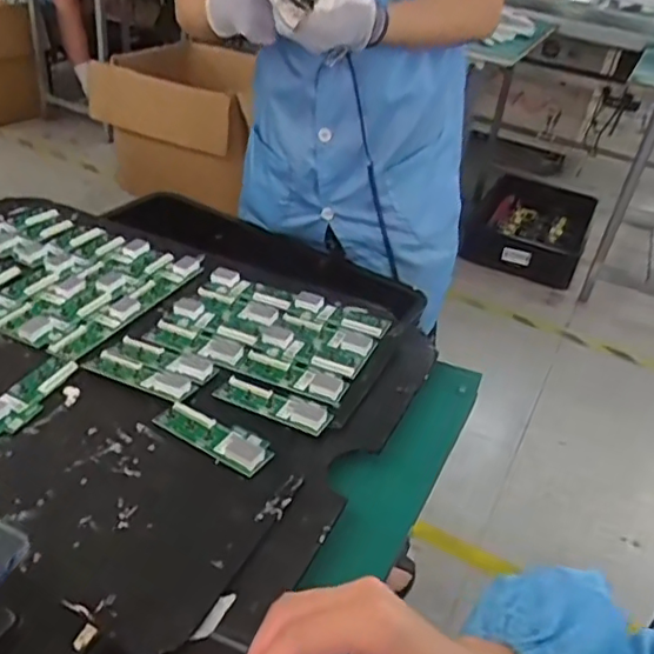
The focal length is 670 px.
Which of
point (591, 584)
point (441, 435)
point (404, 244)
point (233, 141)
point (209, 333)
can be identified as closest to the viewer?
point (591, 584)

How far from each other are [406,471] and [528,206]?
7.955 feet

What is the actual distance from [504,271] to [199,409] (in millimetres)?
1985

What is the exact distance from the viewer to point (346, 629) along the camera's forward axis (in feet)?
0.990

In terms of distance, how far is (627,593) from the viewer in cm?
146.8

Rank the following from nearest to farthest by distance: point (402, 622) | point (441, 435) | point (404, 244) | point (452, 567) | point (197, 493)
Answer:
1. point (402, 622)
2. point (197, 493)
3. point (441, 435)
4. point (404, 244)
5. point (452, 567)

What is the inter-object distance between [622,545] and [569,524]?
0.116 meters

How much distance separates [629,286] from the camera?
225.8 centimetres

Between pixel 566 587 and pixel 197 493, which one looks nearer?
pixel 566 587

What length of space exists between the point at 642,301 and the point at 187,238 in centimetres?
166.4

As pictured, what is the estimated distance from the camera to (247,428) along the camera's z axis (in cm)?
54.1

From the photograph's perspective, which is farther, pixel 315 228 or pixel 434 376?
pixel 315 228

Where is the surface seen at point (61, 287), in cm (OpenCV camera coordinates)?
(-27.2, -4.0, 68.8)

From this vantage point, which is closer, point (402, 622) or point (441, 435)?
point (402, 622)

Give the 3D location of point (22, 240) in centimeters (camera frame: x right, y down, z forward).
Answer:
(-34.1, -9.7, 75.3)

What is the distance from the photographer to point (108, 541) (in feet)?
1.472

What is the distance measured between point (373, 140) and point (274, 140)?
0.177m

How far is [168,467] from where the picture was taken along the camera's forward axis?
50.8cm

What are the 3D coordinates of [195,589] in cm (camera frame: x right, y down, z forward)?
(-8.3, 16.6, 42.4)

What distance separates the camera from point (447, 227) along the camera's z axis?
115.1 centimetres

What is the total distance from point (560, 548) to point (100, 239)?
1205mm

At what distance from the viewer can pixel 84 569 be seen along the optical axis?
428 mm

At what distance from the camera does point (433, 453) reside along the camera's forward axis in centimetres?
56.5
